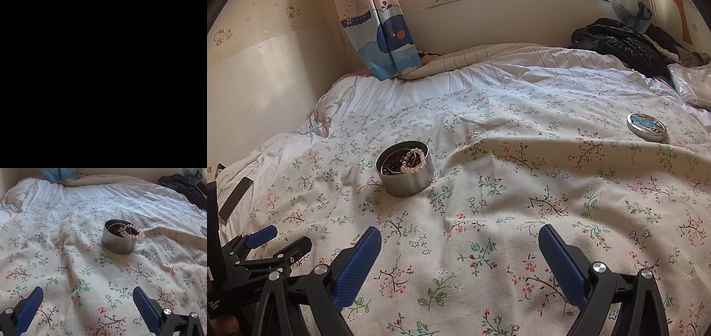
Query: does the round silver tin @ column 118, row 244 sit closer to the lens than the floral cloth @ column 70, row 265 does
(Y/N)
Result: N
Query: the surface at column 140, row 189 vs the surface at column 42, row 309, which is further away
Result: The surface at column 140, row 189
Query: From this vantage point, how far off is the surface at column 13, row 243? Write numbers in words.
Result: Twenty-six centimetres
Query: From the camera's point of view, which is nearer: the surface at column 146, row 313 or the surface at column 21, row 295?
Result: The surface at column 146, row 313
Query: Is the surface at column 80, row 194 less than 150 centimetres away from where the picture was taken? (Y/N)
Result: Y
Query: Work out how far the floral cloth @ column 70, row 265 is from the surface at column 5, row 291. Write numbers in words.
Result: Fifteen centimetres
